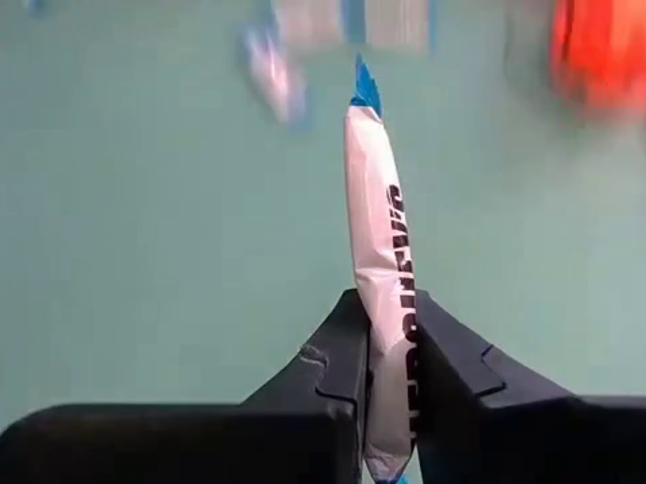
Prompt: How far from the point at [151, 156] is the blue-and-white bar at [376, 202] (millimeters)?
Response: ~339 millimeters

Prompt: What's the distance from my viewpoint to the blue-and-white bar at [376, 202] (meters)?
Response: ~0.095 meters

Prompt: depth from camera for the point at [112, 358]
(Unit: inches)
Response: ~13.4 inches

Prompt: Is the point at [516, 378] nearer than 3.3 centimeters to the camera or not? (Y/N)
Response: N

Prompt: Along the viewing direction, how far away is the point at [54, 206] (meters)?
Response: ~0.361 meters

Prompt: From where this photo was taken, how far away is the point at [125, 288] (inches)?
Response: ~14.0 inches

